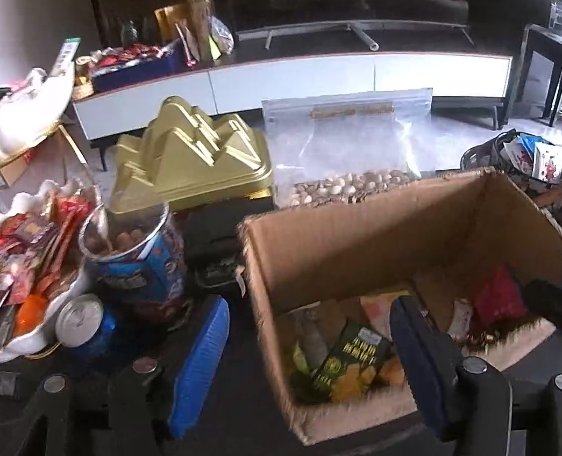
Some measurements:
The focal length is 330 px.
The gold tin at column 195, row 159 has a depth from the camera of 14.1 in.
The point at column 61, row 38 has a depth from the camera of 84.7 in.
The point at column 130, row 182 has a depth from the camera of 14.0 in.
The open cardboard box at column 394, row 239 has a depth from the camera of 11.5 in.
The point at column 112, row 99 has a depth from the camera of 46.0 in.
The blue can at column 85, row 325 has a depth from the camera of 9.5 in.
